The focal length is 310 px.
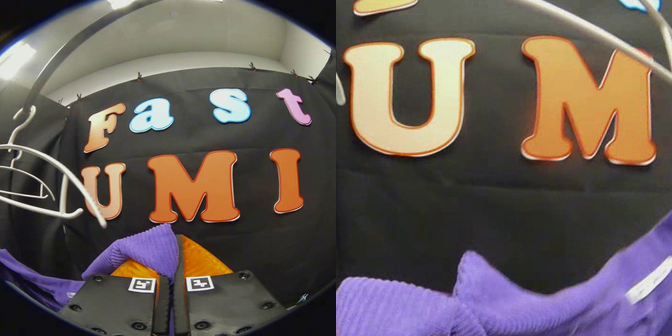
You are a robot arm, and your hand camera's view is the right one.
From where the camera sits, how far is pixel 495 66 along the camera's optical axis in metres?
0.64

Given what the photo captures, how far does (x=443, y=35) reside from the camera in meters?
0.62

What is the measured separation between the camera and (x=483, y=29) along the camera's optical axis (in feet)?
2.07

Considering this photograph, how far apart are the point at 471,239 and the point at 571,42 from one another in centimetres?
55.0

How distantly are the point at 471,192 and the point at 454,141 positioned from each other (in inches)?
5.11

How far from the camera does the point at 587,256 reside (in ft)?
2.28

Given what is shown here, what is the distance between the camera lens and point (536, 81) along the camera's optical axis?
2.127 ft

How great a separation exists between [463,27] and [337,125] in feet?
1.33

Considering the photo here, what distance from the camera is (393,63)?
0.62 m

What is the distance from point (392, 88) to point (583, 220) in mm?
555

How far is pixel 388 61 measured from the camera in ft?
2.02

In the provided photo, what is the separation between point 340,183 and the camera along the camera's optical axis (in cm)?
63.4

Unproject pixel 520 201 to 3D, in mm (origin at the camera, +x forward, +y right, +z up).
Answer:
(669, 38, -80)

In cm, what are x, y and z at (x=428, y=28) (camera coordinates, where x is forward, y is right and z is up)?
(62.1, -14.6, 36.6)

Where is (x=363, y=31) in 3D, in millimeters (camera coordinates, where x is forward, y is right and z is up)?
(608, -310, 381)

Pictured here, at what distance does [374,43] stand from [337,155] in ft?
1.07

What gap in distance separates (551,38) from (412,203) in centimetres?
53.0

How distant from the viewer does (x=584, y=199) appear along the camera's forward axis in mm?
681
